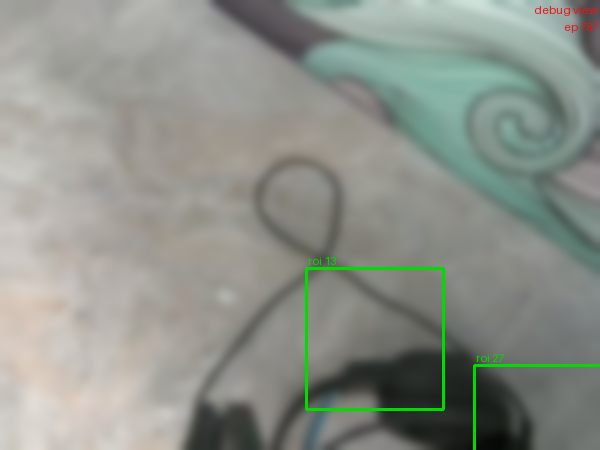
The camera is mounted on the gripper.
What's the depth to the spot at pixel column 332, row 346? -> 19.2 in or so.
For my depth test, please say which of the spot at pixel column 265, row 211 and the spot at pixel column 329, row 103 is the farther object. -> Probably the spot at pixel column 329, row 103.
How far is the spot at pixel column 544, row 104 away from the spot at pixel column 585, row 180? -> They're about 3.7 in apart.
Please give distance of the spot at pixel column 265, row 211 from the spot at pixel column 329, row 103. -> My estimate is 7.3 in.
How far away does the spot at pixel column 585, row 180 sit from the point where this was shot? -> Somewhere near 22.4 in.
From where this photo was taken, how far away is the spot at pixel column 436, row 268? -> About 22.0 in from the camera.
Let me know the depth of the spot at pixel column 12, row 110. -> About 19.9 in.
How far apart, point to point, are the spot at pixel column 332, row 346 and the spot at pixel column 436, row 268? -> They're about 6.0 in apart.
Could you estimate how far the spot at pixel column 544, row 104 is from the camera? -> Somewhere near 21.1 in.
